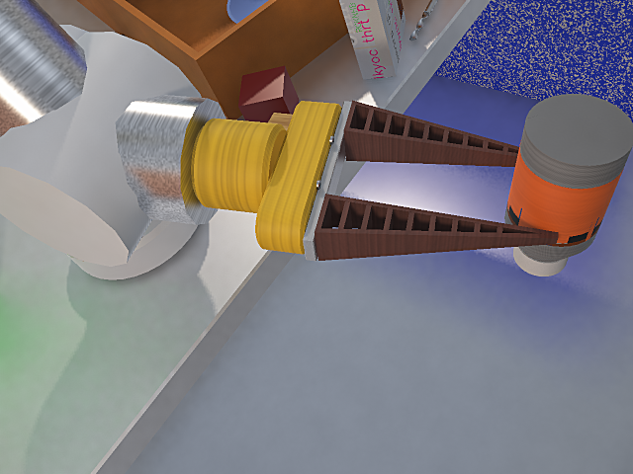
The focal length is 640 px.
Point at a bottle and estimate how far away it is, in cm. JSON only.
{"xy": [567, 176], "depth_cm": 28.5}
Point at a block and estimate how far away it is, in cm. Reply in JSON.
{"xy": [267, 95], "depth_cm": 53.5}
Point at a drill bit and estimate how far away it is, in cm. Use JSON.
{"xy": [424, 17], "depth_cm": 58.8}
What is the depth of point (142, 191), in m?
0.35
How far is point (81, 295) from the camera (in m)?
0.52
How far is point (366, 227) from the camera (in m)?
0.32
